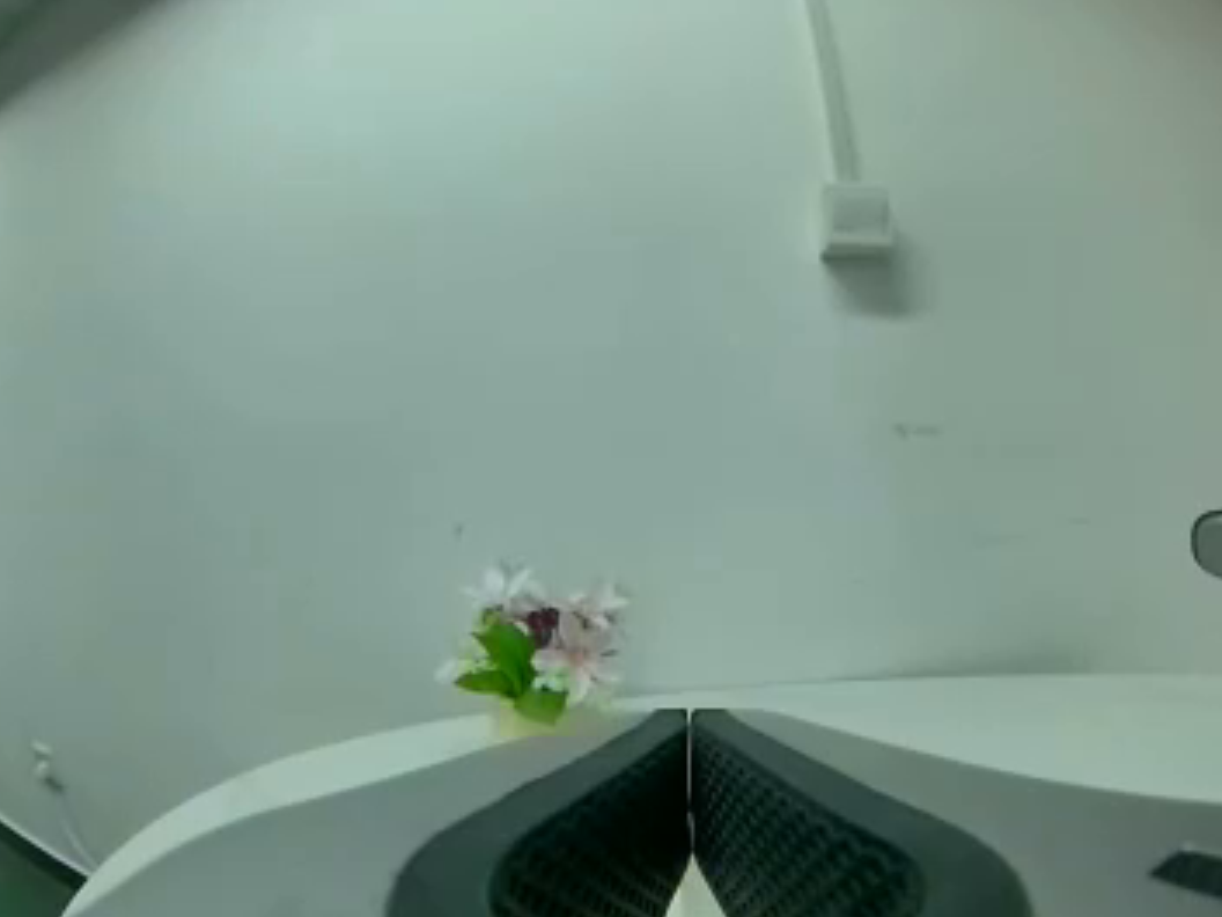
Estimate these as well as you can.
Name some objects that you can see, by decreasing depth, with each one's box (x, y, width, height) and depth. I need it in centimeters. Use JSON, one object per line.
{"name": "white wall socket box", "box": [819, 181, 77, 80], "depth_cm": 56.7}
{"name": "white pink flower bouquet", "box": [437, 566, 191, 160], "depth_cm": 41.4}

